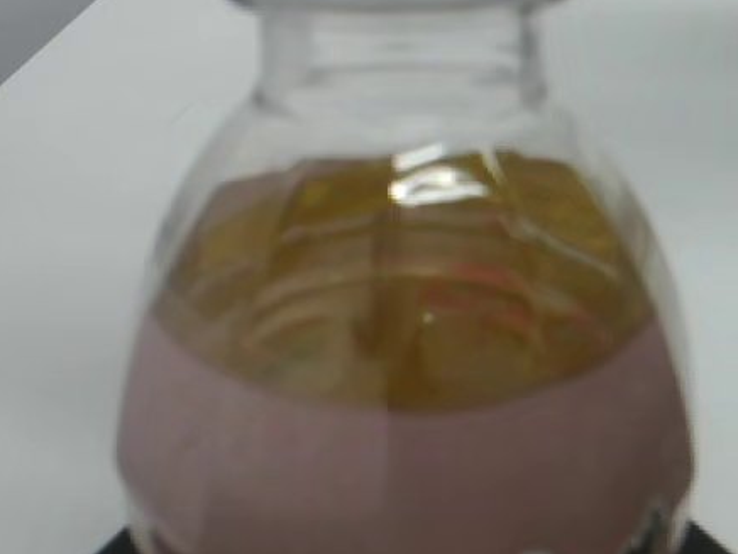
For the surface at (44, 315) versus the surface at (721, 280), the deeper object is the surface at (44, 315).
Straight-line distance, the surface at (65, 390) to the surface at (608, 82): twenty-six centimetres.
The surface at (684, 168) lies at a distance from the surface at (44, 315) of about twenty-six centimetres.
